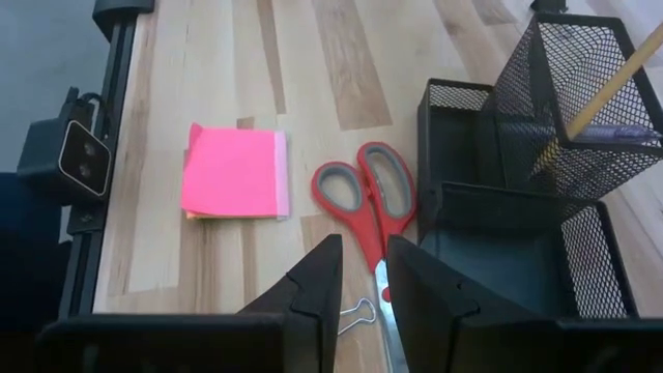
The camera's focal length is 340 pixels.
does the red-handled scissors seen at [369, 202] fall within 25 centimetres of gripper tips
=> yes
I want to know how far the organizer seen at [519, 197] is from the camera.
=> approximately 21.6 centimetres
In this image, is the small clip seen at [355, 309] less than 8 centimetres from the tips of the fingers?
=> no
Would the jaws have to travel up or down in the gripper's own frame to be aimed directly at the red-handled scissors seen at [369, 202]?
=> down
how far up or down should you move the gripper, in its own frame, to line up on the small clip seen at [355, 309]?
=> down 9.7 centimetres
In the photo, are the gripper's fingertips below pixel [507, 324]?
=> no
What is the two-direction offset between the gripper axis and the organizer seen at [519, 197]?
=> right 10.9 centimetres and down 2.6 centimetres
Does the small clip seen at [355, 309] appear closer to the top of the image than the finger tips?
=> no
